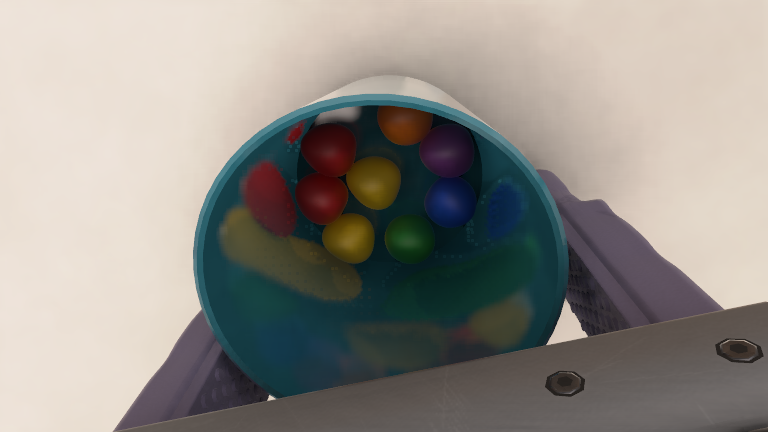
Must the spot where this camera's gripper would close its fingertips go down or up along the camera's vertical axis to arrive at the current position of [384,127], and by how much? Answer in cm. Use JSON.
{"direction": "up", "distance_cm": 3.2}

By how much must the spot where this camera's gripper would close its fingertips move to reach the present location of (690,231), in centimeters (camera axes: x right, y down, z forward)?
(10.1, -0.1, 0.0)

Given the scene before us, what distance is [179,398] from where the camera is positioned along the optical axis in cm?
10.4

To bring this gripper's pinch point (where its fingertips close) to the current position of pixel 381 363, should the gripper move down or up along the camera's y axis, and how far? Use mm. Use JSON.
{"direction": "down", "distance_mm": 33}

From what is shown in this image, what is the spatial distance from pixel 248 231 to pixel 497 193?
2.81 inches

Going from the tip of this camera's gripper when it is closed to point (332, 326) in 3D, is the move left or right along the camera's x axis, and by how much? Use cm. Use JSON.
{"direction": "left", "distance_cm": 2.3}

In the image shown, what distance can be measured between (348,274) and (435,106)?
0.300 feet

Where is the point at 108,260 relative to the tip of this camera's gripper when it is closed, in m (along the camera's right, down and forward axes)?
(-0.115, 0.011, 0.013)

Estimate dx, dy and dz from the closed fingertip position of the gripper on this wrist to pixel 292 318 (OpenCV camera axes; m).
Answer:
(-0.033, 0.021, -0.048)

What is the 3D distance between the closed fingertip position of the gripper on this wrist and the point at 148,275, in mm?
103

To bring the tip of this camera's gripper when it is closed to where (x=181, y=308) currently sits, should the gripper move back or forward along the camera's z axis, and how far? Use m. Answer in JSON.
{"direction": "forward", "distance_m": 0.020}

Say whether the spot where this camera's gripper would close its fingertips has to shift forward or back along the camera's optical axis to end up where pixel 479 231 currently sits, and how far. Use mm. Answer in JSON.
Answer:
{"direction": "back", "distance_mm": 21}

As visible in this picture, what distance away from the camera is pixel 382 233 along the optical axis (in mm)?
181

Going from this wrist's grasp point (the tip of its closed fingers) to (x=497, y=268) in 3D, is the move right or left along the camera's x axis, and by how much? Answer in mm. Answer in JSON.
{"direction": "right", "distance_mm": 22}

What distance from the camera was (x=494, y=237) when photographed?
15.1 centimetres

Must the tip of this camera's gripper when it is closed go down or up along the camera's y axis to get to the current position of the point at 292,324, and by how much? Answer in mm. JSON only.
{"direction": "down", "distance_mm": 22}

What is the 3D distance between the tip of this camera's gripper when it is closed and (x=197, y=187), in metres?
0.078

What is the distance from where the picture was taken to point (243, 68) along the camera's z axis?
0.561 ft

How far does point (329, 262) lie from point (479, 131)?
0.091m

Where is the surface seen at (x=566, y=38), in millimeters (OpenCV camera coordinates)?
(58, -56, 164)
